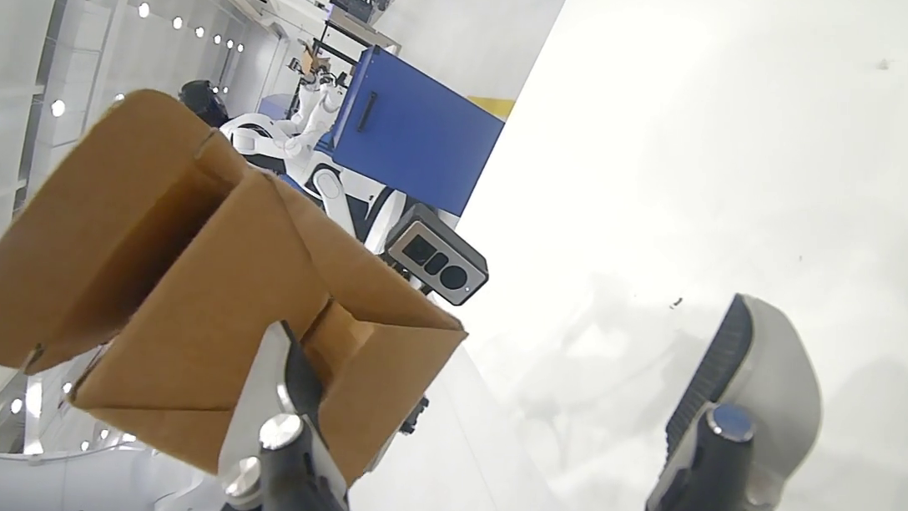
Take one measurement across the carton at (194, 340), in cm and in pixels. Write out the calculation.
Physical size: about 8.4 cm
Opposite edges: (126, 432), (303, 194)
Size in the image = sqrt((303 - 126)^2 + (432 - 194)^2) = 297 px
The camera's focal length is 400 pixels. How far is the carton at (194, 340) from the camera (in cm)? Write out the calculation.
Depth = focal length * physical size / size in the image = 400 * 8.4 / 297 = 11.3 cm
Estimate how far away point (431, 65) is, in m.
3.58
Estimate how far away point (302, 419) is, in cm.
8.6
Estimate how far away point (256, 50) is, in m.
5.40
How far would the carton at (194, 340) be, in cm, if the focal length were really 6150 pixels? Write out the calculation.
Depth = focal length * physical size / size in the image = 6150 * 8.4 / 297 = 173.9 cm
